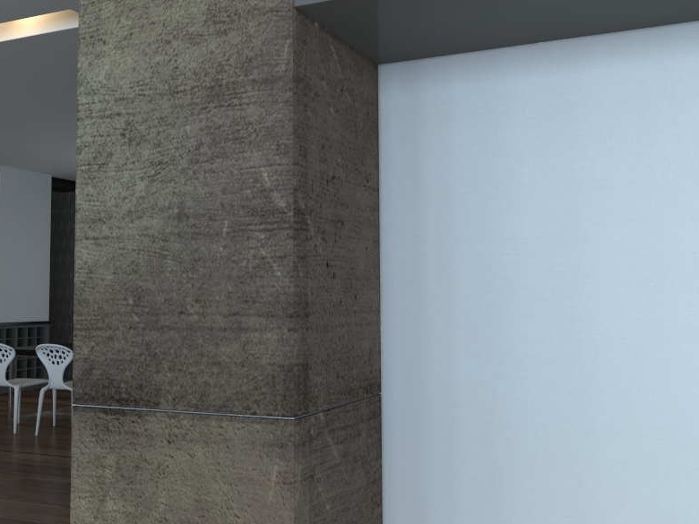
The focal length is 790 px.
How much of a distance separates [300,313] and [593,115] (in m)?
0.72

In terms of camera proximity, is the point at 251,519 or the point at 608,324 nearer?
the point at 251,519

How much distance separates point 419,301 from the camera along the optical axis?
5.70ft

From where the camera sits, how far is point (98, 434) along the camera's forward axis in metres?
1.57

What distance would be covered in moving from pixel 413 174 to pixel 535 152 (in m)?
0.27

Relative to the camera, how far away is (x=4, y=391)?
10554 millimetres

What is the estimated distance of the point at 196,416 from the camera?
4.85 feet

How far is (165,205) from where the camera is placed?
153 cm

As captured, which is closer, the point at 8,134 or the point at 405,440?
the point at 405,440

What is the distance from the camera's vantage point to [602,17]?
4.93 ft

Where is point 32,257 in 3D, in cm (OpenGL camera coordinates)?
(-434, 6, -1088)

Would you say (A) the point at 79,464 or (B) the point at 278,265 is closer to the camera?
(B) the point at 278,265

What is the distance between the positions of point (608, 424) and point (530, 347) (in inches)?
8.2

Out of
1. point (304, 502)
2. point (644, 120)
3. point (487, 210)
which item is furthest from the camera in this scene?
point (487, 210)

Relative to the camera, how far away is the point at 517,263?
1652mm

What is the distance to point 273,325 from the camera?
1.42m

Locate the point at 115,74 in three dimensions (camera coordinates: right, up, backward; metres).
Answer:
(-0.47, 0.38, -1.59)

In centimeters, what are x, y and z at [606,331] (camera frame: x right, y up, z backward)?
(51, -14, -157)

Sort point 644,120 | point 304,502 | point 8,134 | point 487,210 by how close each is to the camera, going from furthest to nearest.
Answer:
point 8,134 → point 487,210 → point 644,120 → point 304,502

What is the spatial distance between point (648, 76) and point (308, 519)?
1.07m

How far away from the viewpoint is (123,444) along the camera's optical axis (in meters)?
1.55

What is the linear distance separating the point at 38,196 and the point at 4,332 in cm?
192

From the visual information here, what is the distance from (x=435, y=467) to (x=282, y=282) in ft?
1.91
